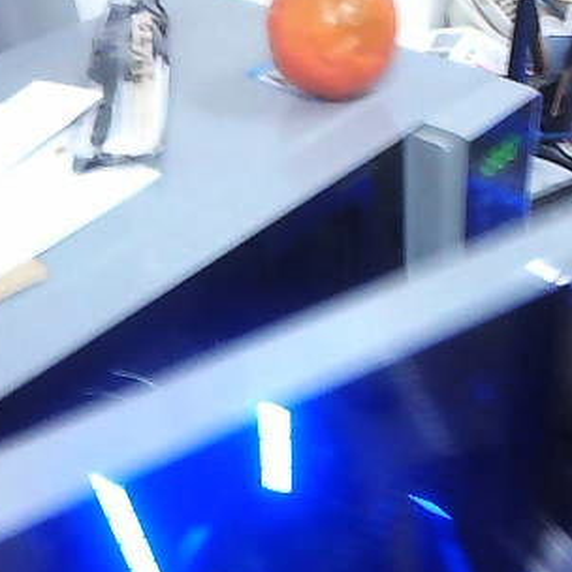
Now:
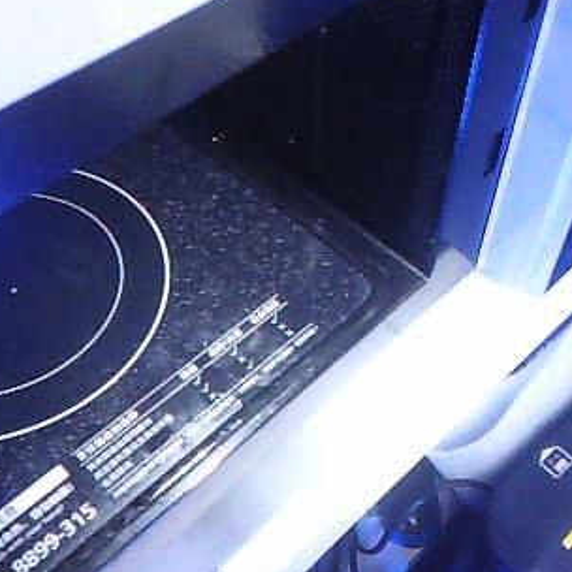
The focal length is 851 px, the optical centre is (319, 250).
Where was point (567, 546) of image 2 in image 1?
out of view
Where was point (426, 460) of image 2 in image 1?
out of view
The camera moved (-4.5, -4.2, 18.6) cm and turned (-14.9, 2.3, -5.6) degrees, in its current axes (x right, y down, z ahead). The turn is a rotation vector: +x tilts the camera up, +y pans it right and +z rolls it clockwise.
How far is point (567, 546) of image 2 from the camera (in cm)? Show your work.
Same point in image 1: out of view, so can't triangulate
Estimated depth ~ 55.6 cm
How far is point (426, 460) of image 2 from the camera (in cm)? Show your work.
Same point in image 1: out of view, so can't triangulate
Estimated depth ~ 59.8 cm
